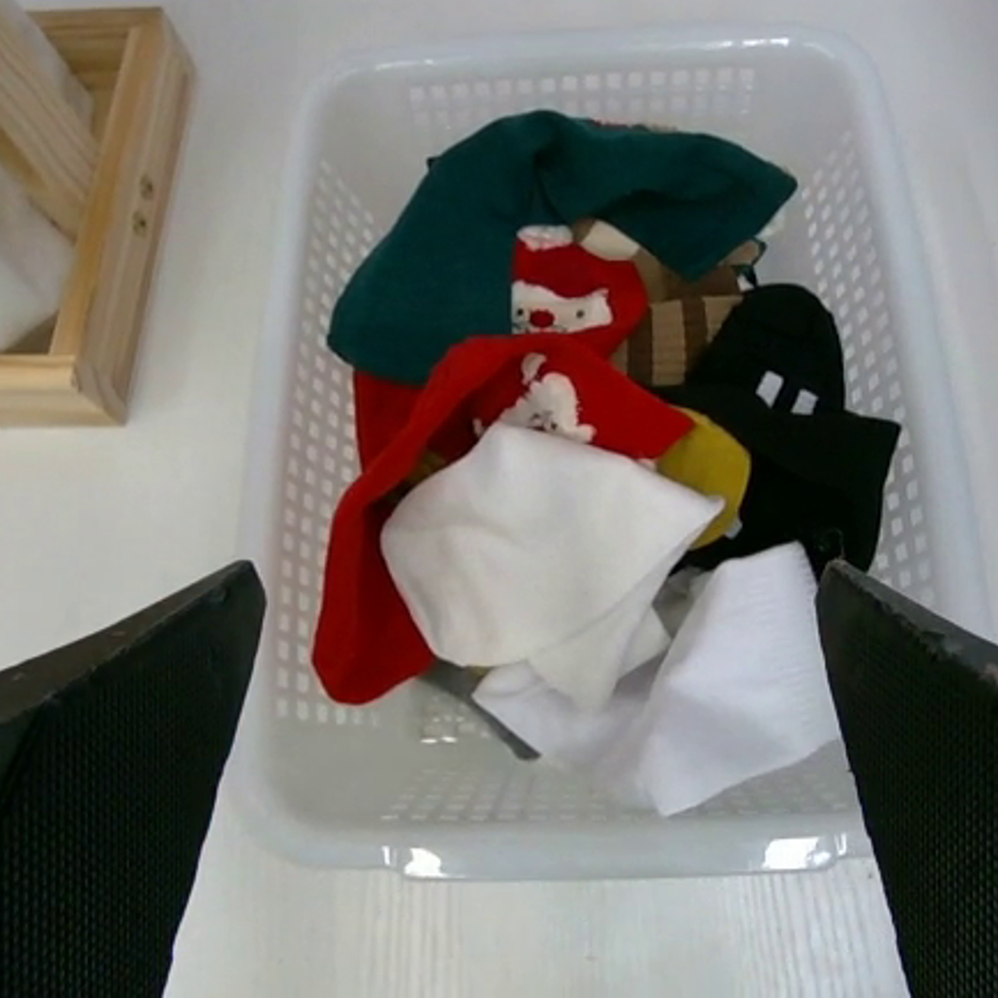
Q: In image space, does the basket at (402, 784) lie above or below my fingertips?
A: Below.
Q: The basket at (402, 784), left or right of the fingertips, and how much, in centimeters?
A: Left by 5.7 cm.
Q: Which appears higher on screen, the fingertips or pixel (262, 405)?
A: Pixel (262, 405).
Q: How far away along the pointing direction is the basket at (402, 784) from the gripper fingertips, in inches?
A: 1.9 in.
